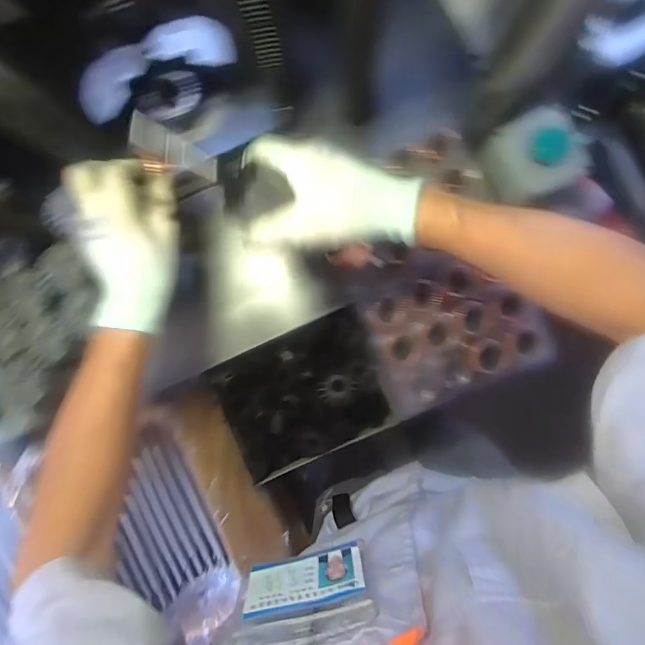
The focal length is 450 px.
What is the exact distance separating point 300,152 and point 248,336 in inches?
10.81

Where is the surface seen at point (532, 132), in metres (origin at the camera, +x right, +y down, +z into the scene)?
(0.226, -0.206, 0.484)

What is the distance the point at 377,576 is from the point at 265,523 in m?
0.308

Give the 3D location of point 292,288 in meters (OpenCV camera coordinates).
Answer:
(-0.037, -0.042, 0.563)

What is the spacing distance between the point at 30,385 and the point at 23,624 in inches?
10.57

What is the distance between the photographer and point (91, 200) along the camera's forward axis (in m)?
0.386

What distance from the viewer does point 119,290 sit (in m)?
0.397

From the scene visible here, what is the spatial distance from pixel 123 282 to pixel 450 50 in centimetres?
51.8

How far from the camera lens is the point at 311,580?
0.333 metres

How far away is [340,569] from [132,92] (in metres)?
0.505

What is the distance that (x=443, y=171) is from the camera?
52.5cm

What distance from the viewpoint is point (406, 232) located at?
341 millimetres

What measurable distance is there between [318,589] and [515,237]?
0.954ft

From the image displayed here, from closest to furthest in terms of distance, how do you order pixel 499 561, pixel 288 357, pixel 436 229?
pixel 499 561 → pixel 436 229 → pixel 288 357

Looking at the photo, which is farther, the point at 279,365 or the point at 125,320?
the point at 279,365

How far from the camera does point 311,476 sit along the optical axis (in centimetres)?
138.6

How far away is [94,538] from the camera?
361 millimetres

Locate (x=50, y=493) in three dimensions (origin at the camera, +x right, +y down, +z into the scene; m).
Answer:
(-0.217, 0.136, 0.358)

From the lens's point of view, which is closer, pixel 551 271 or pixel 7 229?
pixel 551 271

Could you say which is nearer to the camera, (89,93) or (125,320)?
(125,320)

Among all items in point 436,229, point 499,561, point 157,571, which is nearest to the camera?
point 499,561

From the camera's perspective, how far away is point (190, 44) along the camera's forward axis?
0.475m

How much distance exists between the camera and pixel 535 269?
1.061 feet
